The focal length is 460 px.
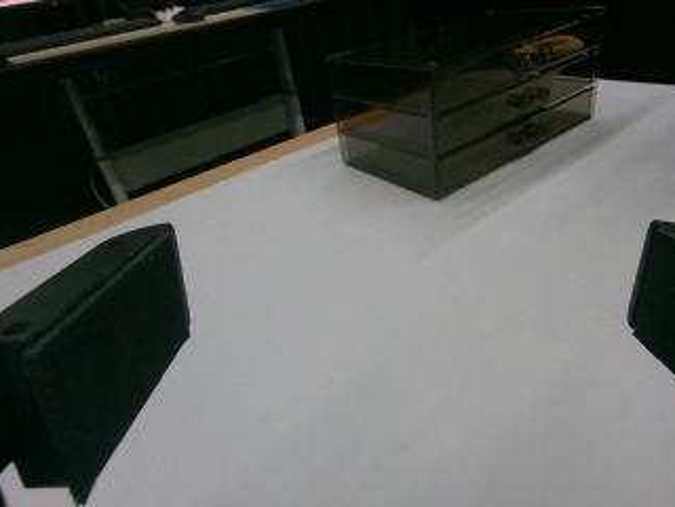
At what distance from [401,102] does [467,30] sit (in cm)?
20.1

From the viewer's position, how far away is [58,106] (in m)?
1.644

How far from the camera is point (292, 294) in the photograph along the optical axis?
299 mm

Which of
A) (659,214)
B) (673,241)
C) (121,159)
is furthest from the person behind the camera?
(121,159)

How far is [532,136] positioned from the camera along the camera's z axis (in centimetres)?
41.3

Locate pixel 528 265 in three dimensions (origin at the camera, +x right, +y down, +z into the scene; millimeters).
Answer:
(121, 7, 281)

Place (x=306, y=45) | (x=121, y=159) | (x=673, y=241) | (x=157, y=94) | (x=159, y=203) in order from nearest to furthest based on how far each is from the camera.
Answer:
1. (x=673, y=241)
2. (x=159, y=203)
3. (x=121, y=159)
4. (x=157, y=94)
5. (x=306, y=45)

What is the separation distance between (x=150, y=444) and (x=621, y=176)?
37.8 cm

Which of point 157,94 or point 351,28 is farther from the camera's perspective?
point 351,28

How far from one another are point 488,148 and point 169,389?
303mm

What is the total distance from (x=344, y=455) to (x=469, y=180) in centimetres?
26.4

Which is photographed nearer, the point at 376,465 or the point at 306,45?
the point at 376,465

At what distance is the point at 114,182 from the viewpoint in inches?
65.28

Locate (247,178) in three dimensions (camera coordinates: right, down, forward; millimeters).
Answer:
(-92, -78, 485)

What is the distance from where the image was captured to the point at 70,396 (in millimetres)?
63

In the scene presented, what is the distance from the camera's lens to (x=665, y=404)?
183 millimetres

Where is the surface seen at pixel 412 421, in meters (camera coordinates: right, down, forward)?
(0.034, 0.075, 0.202)

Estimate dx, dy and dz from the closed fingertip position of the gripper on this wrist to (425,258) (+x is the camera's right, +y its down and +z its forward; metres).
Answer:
(0.040, 0.002, 0.197)

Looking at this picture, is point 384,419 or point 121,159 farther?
point 121,159

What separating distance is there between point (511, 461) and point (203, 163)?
1.840 meters

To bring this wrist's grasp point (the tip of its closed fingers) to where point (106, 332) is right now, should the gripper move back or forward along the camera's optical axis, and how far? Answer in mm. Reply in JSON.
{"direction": "back", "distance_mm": 40}

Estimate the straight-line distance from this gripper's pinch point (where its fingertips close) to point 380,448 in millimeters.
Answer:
116

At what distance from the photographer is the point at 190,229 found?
407mm

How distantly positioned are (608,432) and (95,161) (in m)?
1.787

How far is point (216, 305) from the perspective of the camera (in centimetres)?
30.5

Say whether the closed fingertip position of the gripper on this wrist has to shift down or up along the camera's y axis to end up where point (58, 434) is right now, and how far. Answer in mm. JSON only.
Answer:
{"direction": "down", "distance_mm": 21}

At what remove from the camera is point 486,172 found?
393 millimetres
